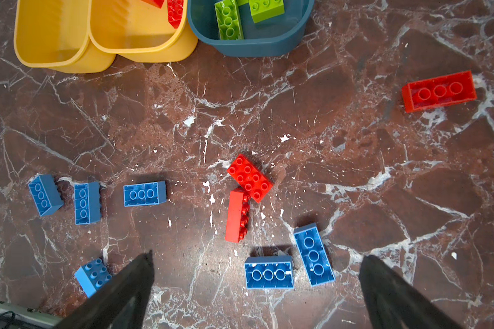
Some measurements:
If the red lego at pixel column 451, row 89 is the target, which direction of camera turn would correct the aim, right or left?
right
If each object's y is its pixel distance from the top edge of the image, which is farther from zero, the side-lying red studded plastic brick at pixel column 237, row 221 or the red lego at pixel column 451, row 89?
the side-lying red studded plastic brick
An arrow in the image starts at the side-lying red studded plastic brick at pixel column 237, row 221 and ends at the red lego at pixel column 451, row 89. Ignoring vertical movement, which way does it point, right or left?
right
Is the outer yellow tub at pixel column 133, row 31 farther from the left or right edge of the photo?
right
